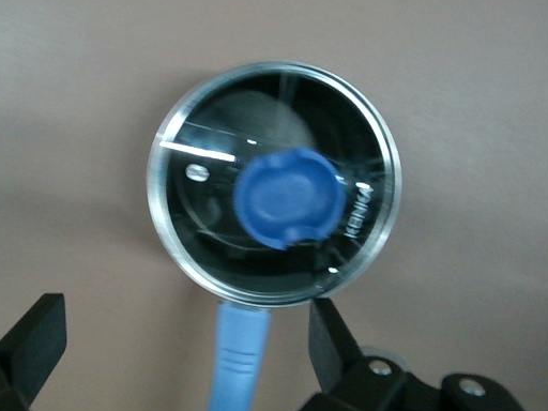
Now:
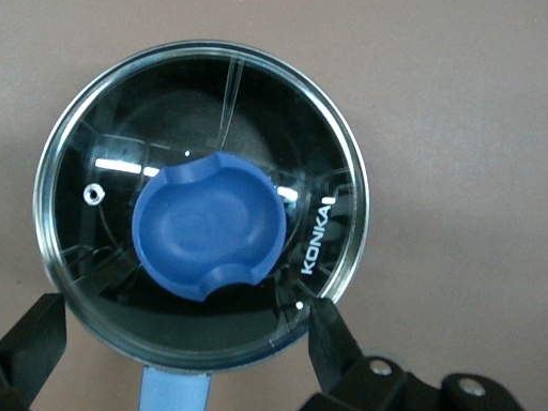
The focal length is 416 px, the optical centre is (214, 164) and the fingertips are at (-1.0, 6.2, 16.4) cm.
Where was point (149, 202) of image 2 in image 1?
[249, 181]
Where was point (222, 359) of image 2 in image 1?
[280, 298]
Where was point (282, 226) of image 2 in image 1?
[341, 201]
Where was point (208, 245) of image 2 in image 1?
[286, 211]
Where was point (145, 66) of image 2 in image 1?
[234, 78]
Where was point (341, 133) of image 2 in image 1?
[381, 134]
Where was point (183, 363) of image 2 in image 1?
[251, 299]
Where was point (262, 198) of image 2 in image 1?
[327, 181]
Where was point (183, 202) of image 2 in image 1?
[271, 181]
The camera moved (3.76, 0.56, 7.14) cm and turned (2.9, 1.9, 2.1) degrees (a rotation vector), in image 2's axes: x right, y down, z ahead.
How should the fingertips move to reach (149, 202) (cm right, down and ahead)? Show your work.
In image 1: (249, 181)
Lens distortion: small
Corrected for the turn = (249, 181) rotated by (-2.9, -1.9, -2.1) degrees = (236, 201)
Shift in x = 236 - 149 = 87 px
Pixels from centre = 236 - 214 = 22 px
Depth = (focal length * move right - pixels from centre * move ahead) / shift = (416 * 3.76 - 22 * 7.14) / 87 = (1564.16 - 157.08) / 87 = 1407.08 / 87 = 16.2 cm
Right of the camera = (x - centre x) * depth / focal length = (149 - 214) * 16.2 / 416 = -2.5 cm
Down from the camera = (y - centre y) * depth / focal length = (202 - 164) * 16.2 / 416 = 1.5 cm
From the fingertips = (right, down, depth) - fingertips = (-2.5, 1.5, 16.2) - (-1.0, 6.2, 16.4) = (-1.5, -4.7, -0.2) cm
Between the fingers? no
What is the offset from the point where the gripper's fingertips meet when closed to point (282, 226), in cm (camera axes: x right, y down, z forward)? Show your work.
In image 1: (341, 201)
Lens distortion: small
Corrected for the turn = (341, 201) rotated by (-2.9, -1.9, -2.1) degrees = (328, 217)
Shift in x = 328 - 282 = 46 px
Pixels from centre = 328 - 214 = 114 px
Depth = (focal length * move right - pixels from centre * move ahead) / shift = (416 * 3.76 - 114 * 7.14) / 46 = (1564.16 - 813.96) / 46 = 750.2 / 46 = 16.3 cm
Right of the camera = (x - centre x) * depth / focal length = (282 - 214) * 16.3 / 416 = 2.7 cm
Down from the camera = (y - centre y) * depth / focal length = (226 - 164) * 16.3 / 416 = 2.4 cm
From the fingertips = (right, down, depth) - fingertips = (2.7, 2.4, 16.3) - (-1.0, 6.2, 16.4) = (3.7, -3.8, -0.1) cm
Between the fingers? no
